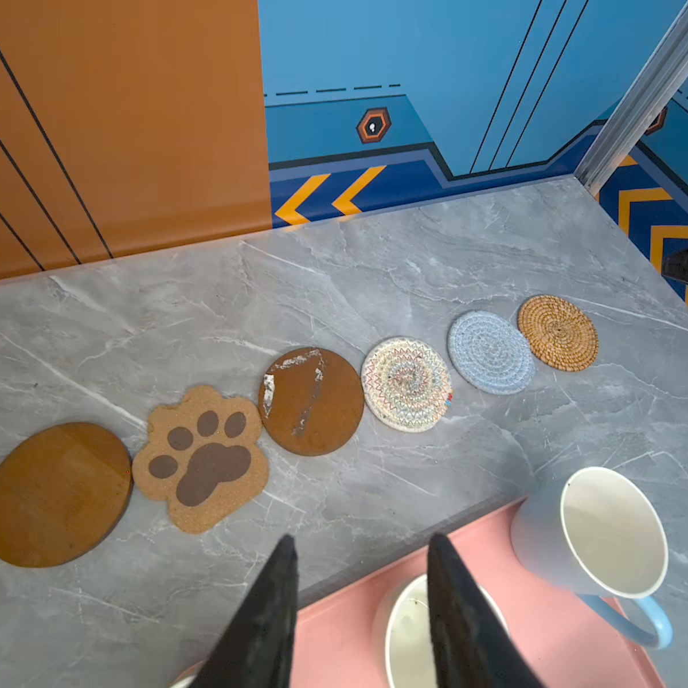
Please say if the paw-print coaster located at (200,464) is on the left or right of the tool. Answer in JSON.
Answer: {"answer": "left"}
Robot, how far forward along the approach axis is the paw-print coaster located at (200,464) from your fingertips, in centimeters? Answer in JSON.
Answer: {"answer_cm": 21.0}
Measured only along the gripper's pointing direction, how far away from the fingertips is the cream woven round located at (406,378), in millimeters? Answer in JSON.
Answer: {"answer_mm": 305}
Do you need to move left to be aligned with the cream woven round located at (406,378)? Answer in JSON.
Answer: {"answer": false}
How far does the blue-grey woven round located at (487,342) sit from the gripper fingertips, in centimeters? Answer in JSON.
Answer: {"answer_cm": 41.2}
